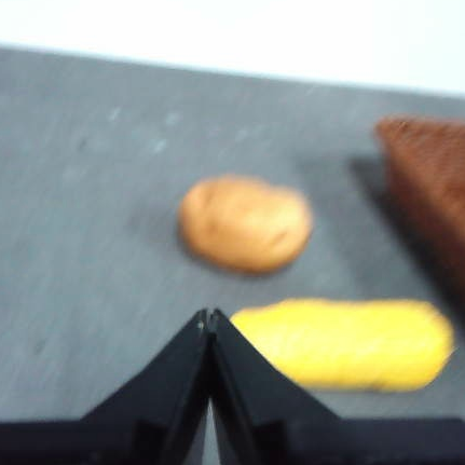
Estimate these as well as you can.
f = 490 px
Query: Exercise: find the lateral displacement from the fingertips to the corn cob seen at [347, 342].
Result: Maybe 7.4 centimeters right.
Query: What is the remaining forward travel for the fingers to reach the corn cob seen at [347, 342]?
Result: Estimated 10.9 centimeters.
Query: Would the gripper still be short of the potato seen at [244, 223] after advancing 30 centimeters in the direction it points? (yes/no)
Result: no
Query: Where is the potato seen at [244, 223] left-right relative to the gripper fingers, and how far?
Result: It's 2.3 centimeters right.
Query: Does pointing the jaws straight at the corn cob seen at [347, 342] require an upward or a downward shift in the gripper camera image?
Result: I'd say down.
